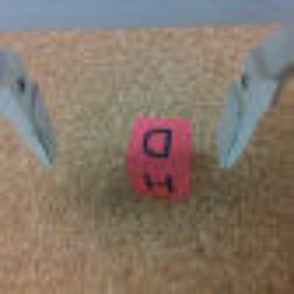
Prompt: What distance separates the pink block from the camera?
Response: 20.7 cm

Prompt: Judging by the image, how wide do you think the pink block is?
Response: 3.4 cm

